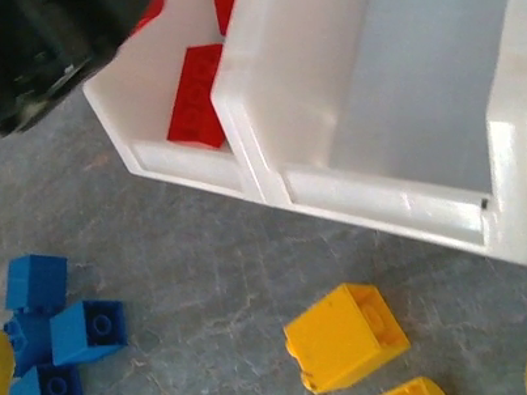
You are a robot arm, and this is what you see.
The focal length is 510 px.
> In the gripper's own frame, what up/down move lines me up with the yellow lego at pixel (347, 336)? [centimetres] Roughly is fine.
down by 9
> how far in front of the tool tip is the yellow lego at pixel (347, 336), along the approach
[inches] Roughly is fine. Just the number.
4
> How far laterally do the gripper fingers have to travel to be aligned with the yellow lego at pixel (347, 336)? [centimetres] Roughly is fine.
right by 3
